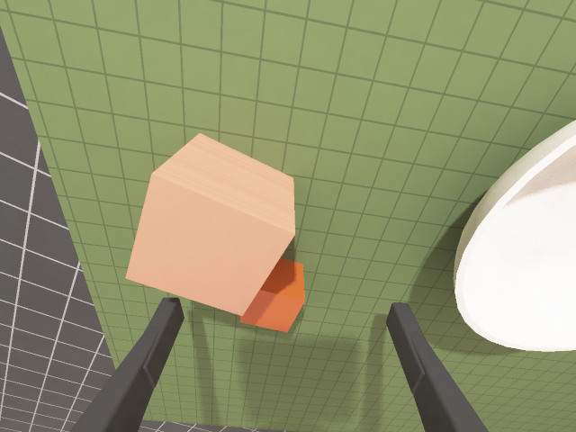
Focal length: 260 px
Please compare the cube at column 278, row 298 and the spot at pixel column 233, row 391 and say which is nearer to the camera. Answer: the cube at column 278, row 298
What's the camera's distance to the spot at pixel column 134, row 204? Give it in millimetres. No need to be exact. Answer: about 120 millimeters
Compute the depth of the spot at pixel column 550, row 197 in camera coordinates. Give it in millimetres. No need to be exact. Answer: about 112 millimeters
